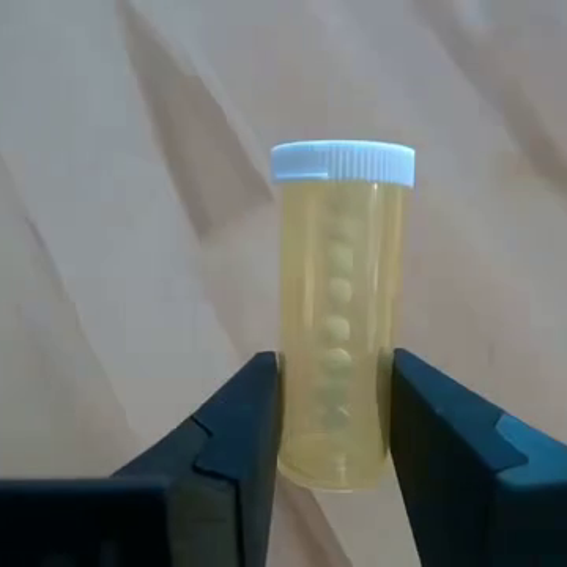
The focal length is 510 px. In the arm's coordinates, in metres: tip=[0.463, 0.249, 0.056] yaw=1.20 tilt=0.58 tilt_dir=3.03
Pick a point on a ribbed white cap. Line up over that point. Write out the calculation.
Ribbed white cap: pixel (314, 159)
Spot straight below the gripper: (336, 369)
Gap right in the picture ≈ -0.001 m
Gap up in the picture ≈ 0.036 m
Picture right, in the arm's axes = (cos(yaw), sin(yaw)) = (cos(1.20), sin(1.20)) = (0.362, 0.932)
Picture up, in the arm's axes = (-sin(yaw), cos(yaw)) = (-0.932, 0.362)
Move = gap right × picture right + gap up × picture up = -0.001 × (0.362, 0.932) + 0.036 × (-0.932, 0.362) = (-0.034, 0.012) m
Goal = tip + move = (0.463, 0.249) + (-0.034, 0.012) = (0.429, 0.261) m
Length of the move = √((-0.034)² + 0.012²) = 0.036 m
Lined up before the move (within 0.02 m)? 0.036 ≥ 0.02, so no
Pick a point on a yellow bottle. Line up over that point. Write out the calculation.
Yellow bottle: pixel (345, 180)
Spot straight below the gripper: (336, 369)
Gap right in the picture ≈ 0.004 m
Gap up in the picture ≈ 0.033 m
Picture right, in the arm's axes = (cos(yaw), sin(yaw)) = (cos(1.20), sin(1.20)) = (0.362, 0.932)
Picture up, in the arm's axes = (-sin(yaw), cos(yaw)) = (-0.932, 0.362)
Move = gap right × picture right + gap up × picture up = 0.004 × (0.362, 0.932) + 0.033 × (-0.932, 0.362) = (-0.029, 0.016) m
Goal = tip + move = (0.463, 0.249) + (-0.029, 0.016) = (0.434, 0.265) m
Length of the move = √((-0.029)² + 0.016²) = 0.033 m
Lined up before the move (within 0.02 m)? 0.033 ≥ 0.02, so no
